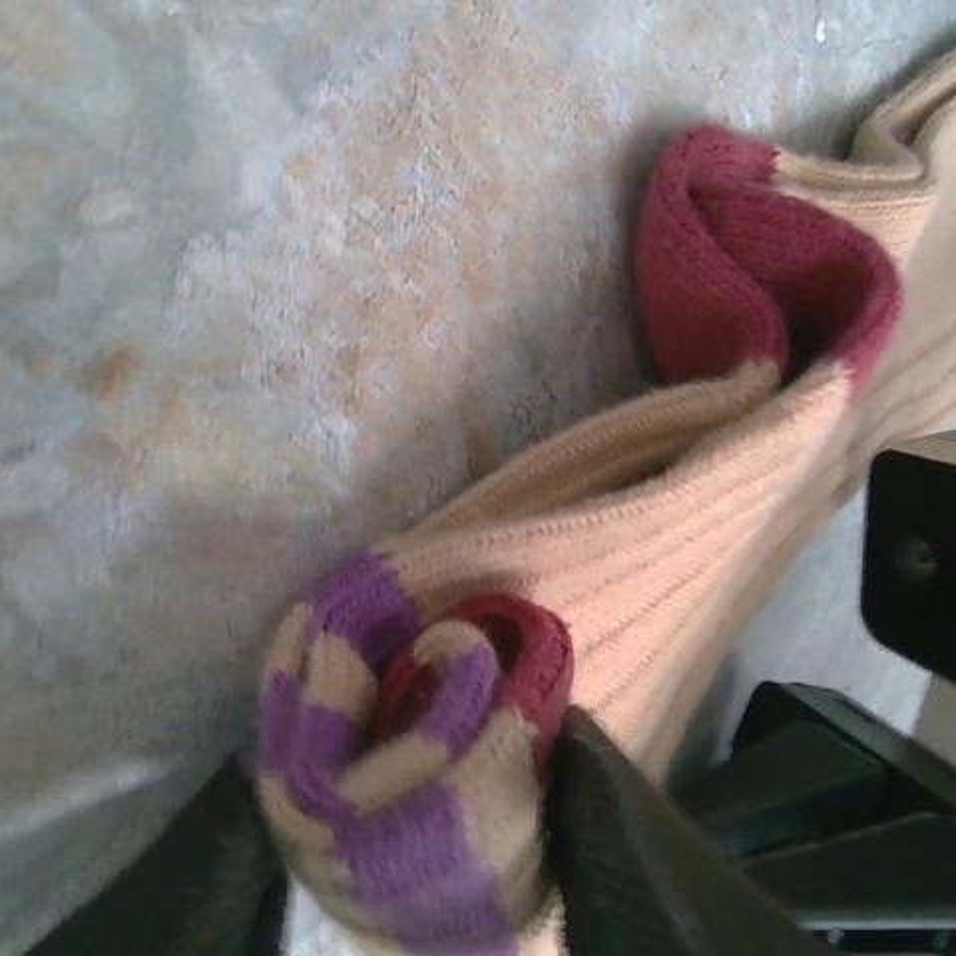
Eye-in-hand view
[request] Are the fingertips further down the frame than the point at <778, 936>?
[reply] no
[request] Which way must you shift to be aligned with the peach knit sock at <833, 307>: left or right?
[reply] right
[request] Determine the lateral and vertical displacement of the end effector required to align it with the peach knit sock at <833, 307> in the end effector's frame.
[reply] right: 5.5 centimetres / up: 4.6 centimetres
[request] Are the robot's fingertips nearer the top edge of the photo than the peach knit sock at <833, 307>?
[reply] no
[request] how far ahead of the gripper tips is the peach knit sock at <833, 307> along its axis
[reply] approx. 3.3 centimetres
